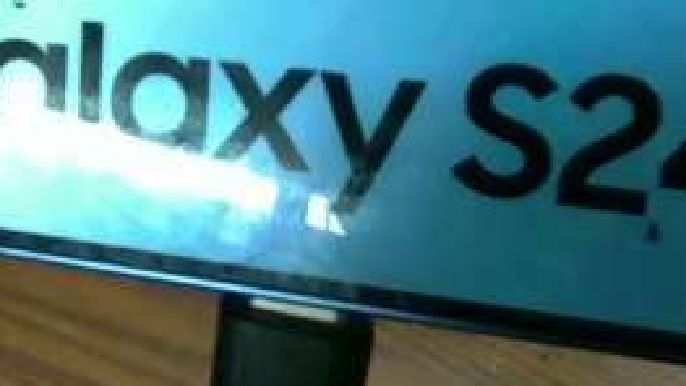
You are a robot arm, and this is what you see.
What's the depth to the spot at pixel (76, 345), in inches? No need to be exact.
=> 10
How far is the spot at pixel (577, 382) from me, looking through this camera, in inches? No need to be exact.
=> 9
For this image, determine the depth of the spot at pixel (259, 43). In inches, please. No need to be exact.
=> 2
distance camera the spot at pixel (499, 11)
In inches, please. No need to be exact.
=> 2
